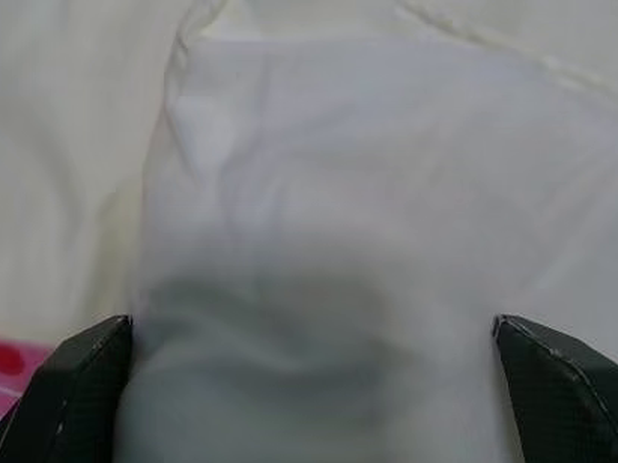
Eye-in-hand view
<question>Out of the point at 453,96 and the point at 260,317, which is closer in? Tell me briefly.</question>
<answer>The point at 260,317 sits closer.</answer>
<question>What's the depth to the point at 307,193? (in cm) Tell me briefly.</question>
<answer>About 11.6cm from the camera.</answer>
<question>Is the point at 163,314 less than 6cm out from the lens? (Y/N)</question>
<answer>N</answer>
<question>How much distance separates the camera from the point at 511,394? (in cm) Tell me briefly.</question>
<answer>Roughly 9.6cm.</answer>
<question>Depth reading at the point at 531,442? (in cm) Tell me briefly.</question>
<answer>The point at 531,442 sits about 9.1cm away.</answer>
<question>Give me the direct distance from the point at 163,314 to the point at 241,185. (in cm) Tell me briefly.</question>
<answer>2.8cm</answer>
<question>depth from camera for the point at 241,185
(in cm) Tell me briefly.</question>
<answer>It's roughly 11.5cm from the lens.</answer>
